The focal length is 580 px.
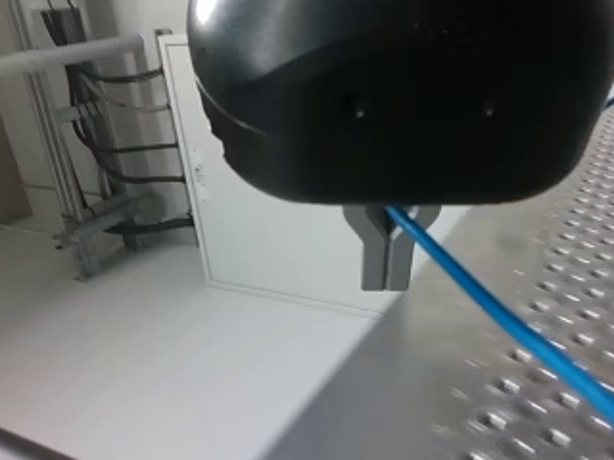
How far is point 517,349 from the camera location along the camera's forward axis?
0.223 m

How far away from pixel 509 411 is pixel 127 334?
1.468m

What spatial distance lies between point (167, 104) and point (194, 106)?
333 mm

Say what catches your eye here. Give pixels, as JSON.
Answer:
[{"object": "blue cable", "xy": [526, 336]}]

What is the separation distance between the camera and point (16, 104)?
223.7 cm

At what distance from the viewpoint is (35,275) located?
1.945 m

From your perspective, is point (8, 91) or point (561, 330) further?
point (8, 91)

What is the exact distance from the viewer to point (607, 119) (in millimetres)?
540

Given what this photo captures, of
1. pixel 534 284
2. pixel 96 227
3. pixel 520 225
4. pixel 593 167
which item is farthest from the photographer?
pixel 96 227

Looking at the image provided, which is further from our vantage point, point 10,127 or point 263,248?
point 10,127

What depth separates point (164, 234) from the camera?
2.069 m

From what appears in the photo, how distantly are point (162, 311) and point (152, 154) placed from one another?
1.873 feet

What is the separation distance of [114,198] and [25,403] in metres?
0.786

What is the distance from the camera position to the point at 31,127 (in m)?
2.247

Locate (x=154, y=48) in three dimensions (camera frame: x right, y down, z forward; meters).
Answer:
(-0.449, -0.536, 1.780)

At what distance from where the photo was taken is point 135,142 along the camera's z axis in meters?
1.910

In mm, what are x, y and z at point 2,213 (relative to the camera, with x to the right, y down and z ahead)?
(-1187, -62, 2371)

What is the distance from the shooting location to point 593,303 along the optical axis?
0.249m
